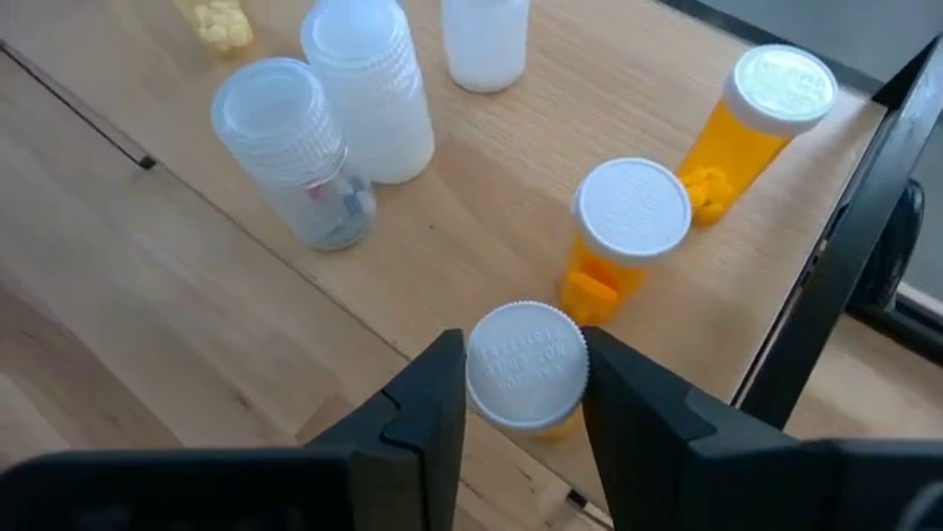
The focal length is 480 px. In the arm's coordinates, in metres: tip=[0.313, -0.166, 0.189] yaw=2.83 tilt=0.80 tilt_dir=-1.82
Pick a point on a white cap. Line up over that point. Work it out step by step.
White cap: pixel (526, 363)
Spot straight below the gripper: (527, 346)
Gap right in the image ≈ -0.001 m
Gap up in the image ≈ -0.008 m
Image right, in the arm's axes = (cos(yaw), sin(yaw)) = (cos(2.83), sin(2.83)) = (-0.952, 0.307)
Image up, in the arm's axes = (-sin(yaw), cos(yaw)) = (-0.307, -0.952)
Move = gap right * image right + gap up * image up = -0.001 * (-0.952, 0.307) + (-0.008) * (-0.307, -0.952) = (0.003, 0.007) m
Target = tip + move = (0.313, -0.166) + (0.003, 0.007) = (0.316, -0.159) m
Length of the move = sqrt(0.003^2 + 0.007^2) = 0.008 m
Lined up before moving (within 0.02 m)? 0.008 < 0.02, so yes
